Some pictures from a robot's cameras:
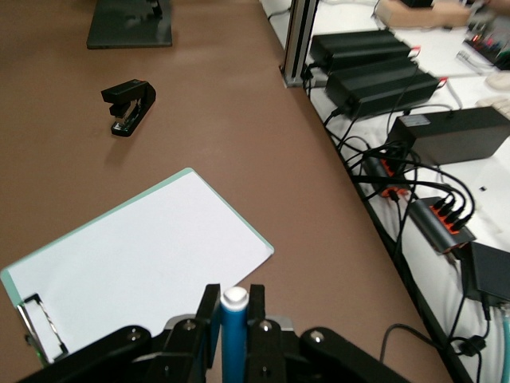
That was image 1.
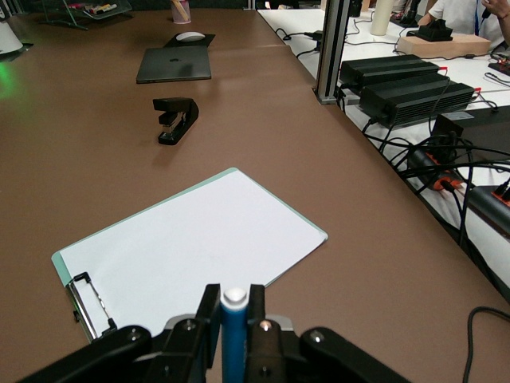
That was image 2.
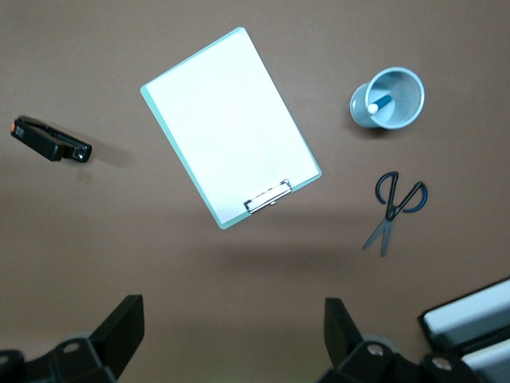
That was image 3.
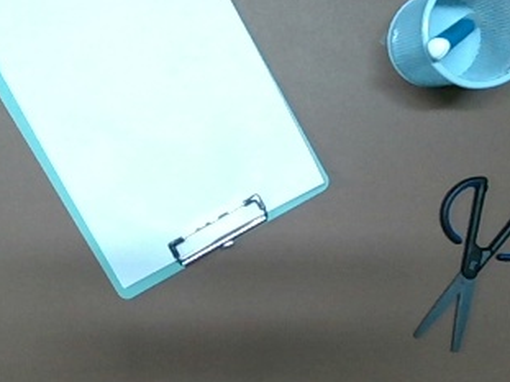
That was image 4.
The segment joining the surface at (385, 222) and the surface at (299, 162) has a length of 9.7 centimetres.
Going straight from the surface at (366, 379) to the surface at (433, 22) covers 33.0 centimetres.
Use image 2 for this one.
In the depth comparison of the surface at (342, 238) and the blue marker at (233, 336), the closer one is the blue marker at (233, 336).
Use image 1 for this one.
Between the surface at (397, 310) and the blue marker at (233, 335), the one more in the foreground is the blue marker at (233, 335).
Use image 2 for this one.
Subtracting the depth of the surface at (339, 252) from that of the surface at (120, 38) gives 80.4 centimetres.
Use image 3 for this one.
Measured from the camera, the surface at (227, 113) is 57.1 centimetres away.
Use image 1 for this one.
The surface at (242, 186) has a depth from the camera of 53.9 centimetres.
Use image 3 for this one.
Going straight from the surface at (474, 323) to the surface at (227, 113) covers 61.5 centimetres.
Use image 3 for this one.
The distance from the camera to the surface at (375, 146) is 56.9 centimetres.
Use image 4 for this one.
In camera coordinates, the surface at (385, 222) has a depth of 59.7 centimetres.
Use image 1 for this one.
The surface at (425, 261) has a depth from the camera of 48.1 centimetres.
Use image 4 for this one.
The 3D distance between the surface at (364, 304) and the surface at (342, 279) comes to 3.2 centimetres.
